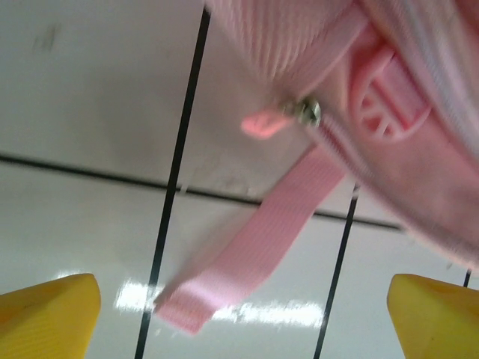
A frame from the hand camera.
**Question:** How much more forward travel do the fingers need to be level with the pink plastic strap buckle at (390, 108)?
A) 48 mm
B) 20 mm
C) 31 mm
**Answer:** A) 48 mm

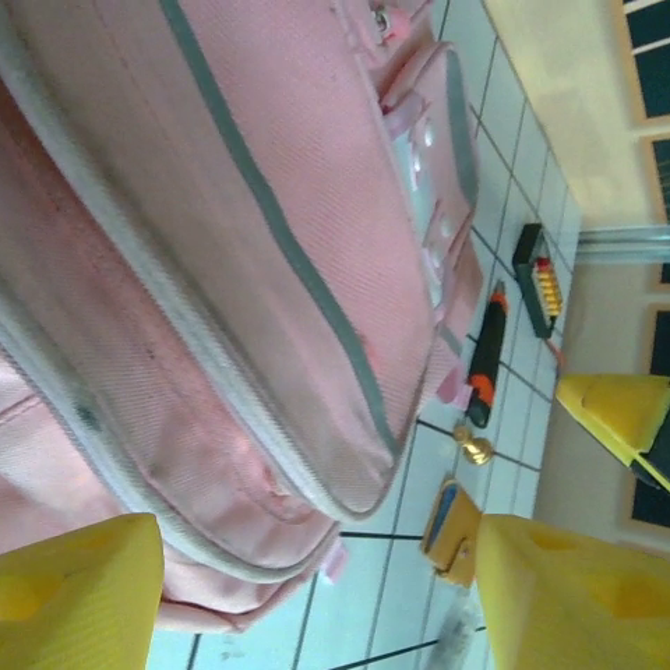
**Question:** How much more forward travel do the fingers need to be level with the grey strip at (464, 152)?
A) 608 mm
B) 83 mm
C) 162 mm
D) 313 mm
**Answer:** D) 313 mm

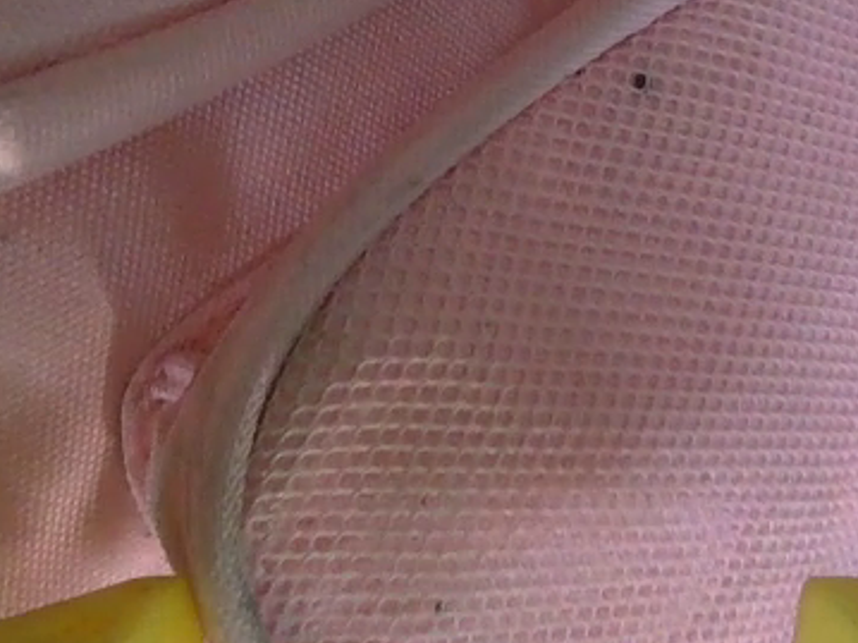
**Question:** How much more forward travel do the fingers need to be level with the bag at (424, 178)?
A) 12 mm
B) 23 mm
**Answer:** B) 23 mm

